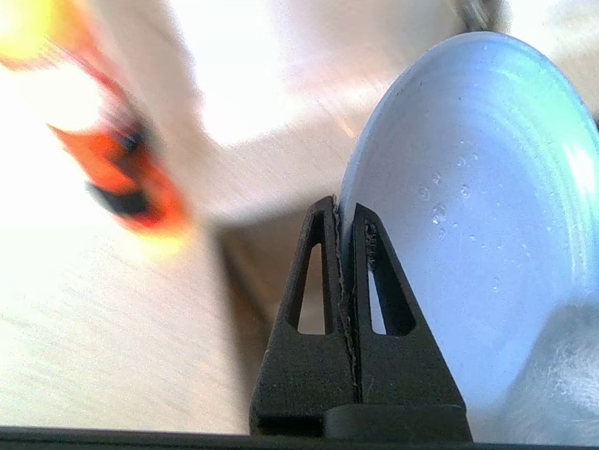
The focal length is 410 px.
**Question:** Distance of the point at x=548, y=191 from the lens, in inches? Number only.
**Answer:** 8.2

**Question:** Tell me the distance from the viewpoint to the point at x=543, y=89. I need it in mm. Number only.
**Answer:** 188

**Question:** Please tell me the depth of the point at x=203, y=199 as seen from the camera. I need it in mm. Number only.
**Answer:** 370

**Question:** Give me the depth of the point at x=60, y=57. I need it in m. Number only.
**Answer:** 0.206

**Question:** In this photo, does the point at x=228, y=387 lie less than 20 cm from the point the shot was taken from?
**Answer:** No.

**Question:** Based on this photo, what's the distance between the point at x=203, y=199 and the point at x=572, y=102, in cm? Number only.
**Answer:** 28.1

